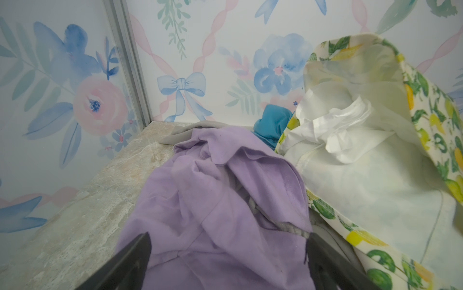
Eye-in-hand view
The distance from the fingertips to the lilac cloth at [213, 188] is 0.071 m.
